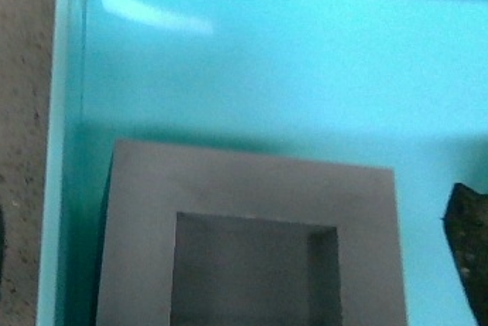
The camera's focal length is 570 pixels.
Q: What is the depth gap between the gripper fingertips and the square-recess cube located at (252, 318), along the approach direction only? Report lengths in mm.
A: 31 mm
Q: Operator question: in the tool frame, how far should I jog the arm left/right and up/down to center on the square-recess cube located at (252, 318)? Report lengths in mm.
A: 15 mm to the right, 66 mm down
